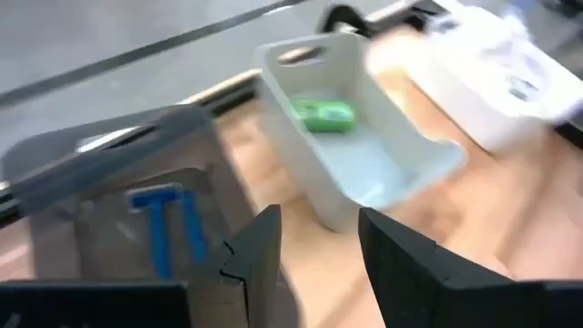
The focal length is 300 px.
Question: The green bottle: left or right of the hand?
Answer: right

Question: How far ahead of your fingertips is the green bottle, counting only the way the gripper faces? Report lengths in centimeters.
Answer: 24.8 cm

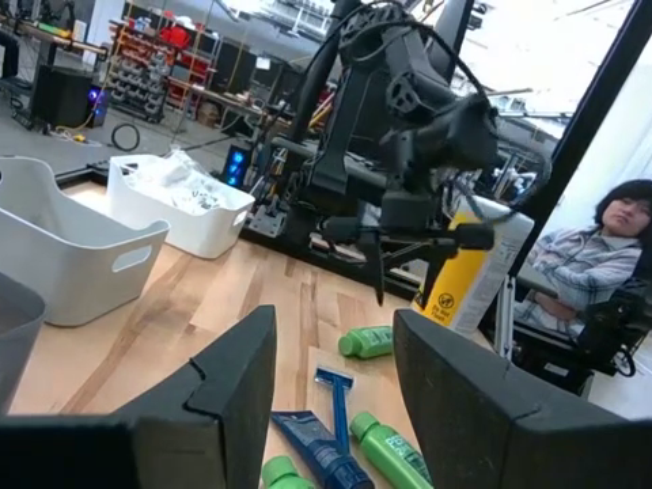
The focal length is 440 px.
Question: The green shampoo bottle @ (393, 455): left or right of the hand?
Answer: right

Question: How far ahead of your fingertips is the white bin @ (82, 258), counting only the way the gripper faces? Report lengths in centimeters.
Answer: 24.8 cm

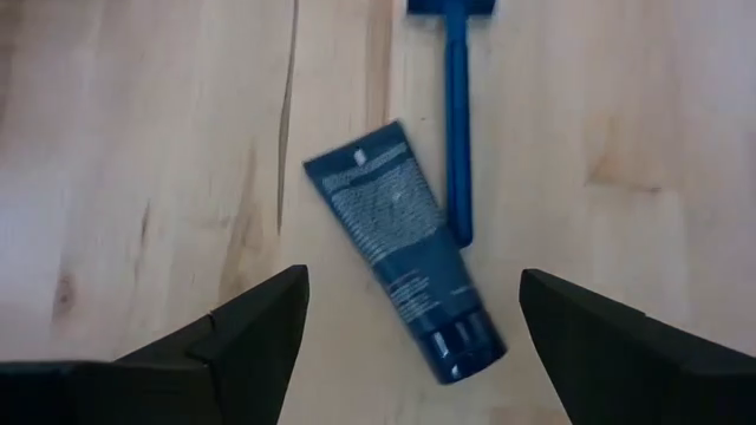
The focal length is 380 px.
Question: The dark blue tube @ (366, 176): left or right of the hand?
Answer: left

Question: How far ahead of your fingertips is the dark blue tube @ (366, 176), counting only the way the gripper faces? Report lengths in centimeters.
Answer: 6.4 cm

